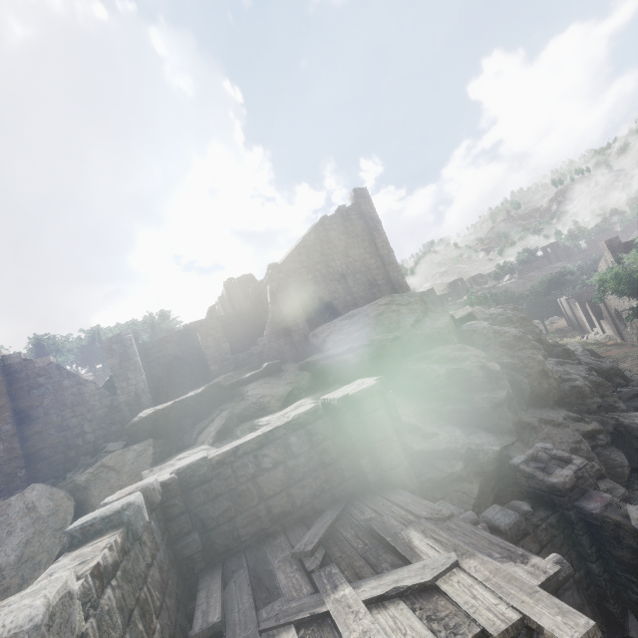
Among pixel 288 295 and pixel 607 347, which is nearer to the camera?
pixel 288 295

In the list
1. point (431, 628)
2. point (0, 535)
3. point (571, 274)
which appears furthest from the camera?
point (571, 274)

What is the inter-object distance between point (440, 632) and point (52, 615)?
3.34m

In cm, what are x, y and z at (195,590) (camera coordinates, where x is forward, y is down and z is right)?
(543, 463, -210)

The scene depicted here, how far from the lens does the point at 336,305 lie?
75.1 ft

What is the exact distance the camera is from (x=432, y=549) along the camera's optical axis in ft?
14.1

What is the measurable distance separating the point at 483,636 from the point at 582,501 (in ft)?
24.1

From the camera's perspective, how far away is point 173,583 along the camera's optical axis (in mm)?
4867

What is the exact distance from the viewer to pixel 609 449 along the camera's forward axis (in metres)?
14.5

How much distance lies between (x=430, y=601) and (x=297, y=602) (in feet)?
5.52

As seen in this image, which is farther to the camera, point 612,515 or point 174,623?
point 612,515

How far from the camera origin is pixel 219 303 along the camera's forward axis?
129 feet

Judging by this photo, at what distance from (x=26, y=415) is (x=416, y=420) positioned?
686 inches

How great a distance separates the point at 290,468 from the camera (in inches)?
259

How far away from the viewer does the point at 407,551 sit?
4391 mm

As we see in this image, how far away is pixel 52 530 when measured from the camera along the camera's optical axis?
33.2 ft

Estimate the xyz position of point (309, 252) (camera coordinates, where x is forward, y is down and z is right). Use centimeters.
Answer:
(2316, -481, -69)

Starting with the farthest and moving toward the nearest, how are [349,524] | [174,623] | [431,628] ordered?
[349,524]
[174,623]
[431,628]

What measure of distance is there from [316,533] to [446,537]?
215cm

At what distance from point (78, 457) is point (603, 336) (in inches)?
2370

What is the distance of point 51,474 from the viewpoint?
14617 millimetres

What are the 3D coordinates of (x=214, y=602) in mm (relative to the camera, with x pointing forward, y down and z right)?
(4527, 4025, -1478)

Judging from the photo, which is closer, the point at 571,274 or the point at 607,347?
the point at 607,347
